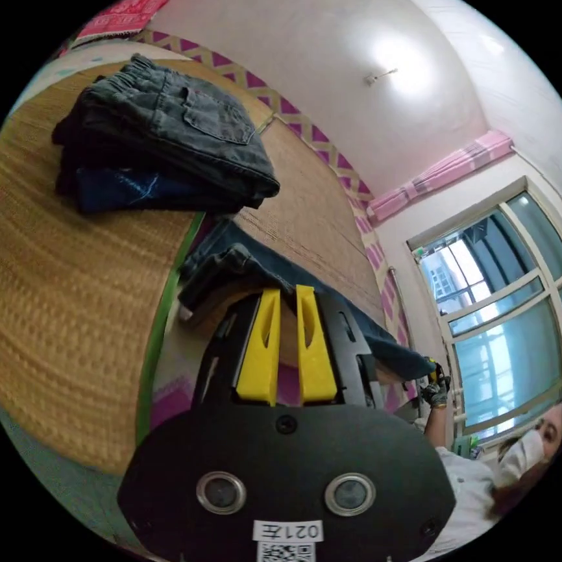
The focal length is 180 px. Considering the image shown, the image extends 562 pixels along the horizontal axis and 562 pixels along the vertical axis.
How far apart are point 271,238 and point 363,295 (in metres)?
0.522

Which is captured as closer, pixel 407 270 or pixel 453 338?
pixel 453 338

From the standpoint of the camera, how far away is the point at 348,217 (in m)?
1.180

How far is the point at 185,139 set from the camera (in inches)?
7.50

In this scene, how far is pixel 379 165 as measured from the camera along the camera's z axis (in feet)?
5.190

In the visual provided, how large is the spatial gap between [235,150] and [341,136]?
179.4cm

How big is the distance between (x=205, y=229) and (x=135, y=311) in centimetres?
19.1

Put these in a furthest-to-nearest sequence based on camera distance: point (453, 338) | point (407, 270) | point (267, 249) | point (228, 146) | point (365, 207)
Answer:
point (365, 207) > point (407, 270) > point (453, 338) > point (267, 249) > point (228, 146)

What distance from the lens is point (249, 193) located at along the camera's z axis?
0.321 m

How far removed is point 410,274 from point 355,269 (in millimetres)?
1013

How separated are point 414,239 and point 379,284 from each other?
0.890m

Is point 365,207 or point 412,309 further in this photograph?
point 365,207

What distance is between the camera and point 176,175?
233mm

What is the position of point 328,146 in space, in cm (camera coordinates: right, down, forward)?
(45.2, -136.1, 152.0)

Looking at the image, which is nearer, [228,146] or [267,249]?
[228,146]

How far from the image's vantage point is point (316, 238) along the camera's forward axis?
651 millimetres

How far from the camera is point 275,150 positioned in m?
0.783

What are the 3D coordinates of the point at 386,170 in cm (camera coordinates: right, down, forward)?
(115.2, -124.7, 160.3)

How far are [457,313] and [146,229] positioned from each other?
1871 millimetres

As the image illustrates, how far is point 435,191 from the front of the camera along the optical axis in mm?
1369

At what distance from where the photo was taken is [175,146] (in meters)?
0.188

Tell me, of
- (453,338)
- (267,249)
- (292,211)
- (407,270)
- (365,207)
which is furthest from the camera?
(365,207)

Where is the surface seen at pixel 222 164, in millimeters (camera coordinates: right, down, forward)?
(-95, -184, 250)
